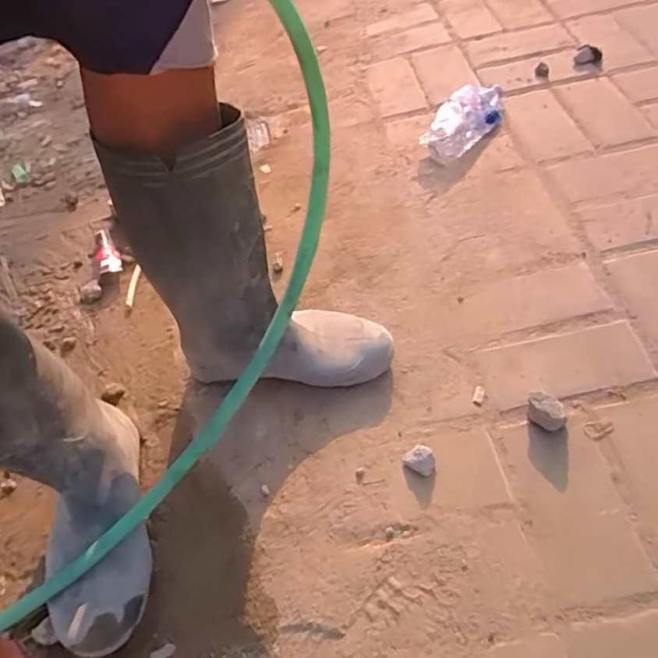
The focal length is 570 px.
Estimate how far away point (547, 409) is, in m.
0.634
